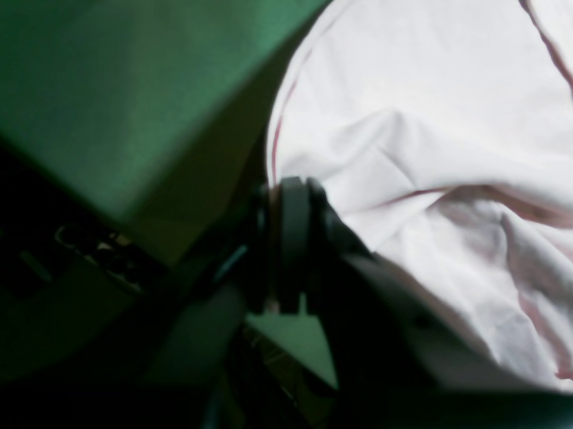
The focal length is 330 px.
[request] Tell me the distance from the camera to pixel x=329, y=105. Tell me briefly.
[reply] I'd estimate 19.6 cm.
[request] camera to pixel x=44, y=75 distance pls
Tell me briefly.
[reply] About 14.5 cm from the camera.
[request] What's the depth of pixel x=556, y=62 in this frame? Tell me briefly.
[reply] 28.2 cm or so.
[request] Depth to pixel x=279, y=338, please. Tell me briefly.
[reply] Depth: 20.5 cm.
[request] i need the depth for pixel x=149, y=90
Tell me briefly.
[reply] Estimated at 16.3 cm.
[request] Roughly how far is pixel x=461, y=196 from pixel x=556, y=62 in the actual scene? Tell me briefly.
[reply] Roughly 16.1 cm in a straight line.
